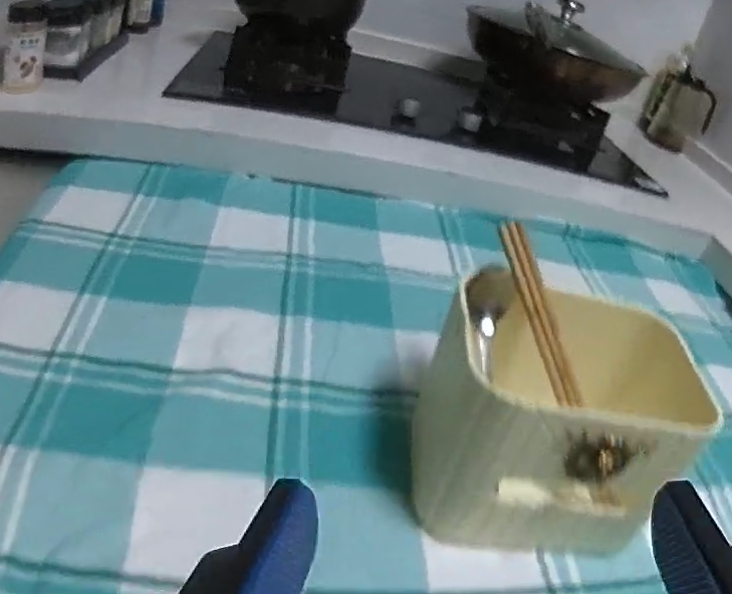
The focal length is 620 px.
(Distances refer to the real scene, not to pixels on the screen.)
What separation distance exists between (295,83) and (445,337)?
1.955 feet

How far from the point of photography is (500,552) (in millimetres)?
365

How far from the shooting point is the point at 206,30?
1093 mm

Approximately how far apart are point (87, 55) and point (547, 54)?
67.1cm

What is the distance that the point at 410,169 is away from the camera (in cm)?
72.7

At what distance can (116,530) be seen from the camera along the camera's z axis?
322 mm

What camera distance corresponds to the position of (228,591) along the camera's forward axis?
8.1 cm

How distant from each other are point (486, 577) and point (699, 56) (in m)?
1.29

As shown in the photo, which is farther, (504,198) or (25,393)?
(504,198)

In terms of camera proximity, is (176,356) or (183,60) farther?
(183,60)

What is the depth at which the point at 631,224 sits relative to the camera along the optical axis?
0.79 metres

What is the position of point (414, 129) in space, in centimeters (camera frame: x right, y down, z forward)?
(6.0, -22.6, 81.9)

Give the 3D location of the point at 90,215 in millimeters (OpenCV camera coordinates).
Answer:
(-284, -85, 589)

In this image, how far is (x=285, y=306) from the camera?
0.53 metres

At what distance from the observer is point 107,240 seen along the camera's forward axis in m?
0.56

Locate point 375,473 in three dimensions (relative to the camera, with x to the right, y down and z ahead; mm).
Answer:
(4, 116, 402)

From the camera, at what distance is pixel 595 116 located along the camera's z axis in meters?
0.96

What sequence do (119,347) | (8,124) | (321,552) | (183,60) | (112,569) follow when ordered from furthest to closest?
(183,60), (8,124), (119,347), (321,552), (112,569)

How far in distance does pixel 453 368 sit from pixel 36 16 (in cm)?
67.1

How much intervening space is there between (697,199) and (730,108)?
1.029 ft

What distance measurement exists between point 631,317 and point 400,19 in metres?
0.96

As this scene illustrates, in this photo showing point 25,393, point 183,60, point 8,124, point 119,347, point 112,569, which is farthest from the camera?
point 183,60

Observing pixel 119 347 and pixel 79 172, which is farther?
pixel 79 172
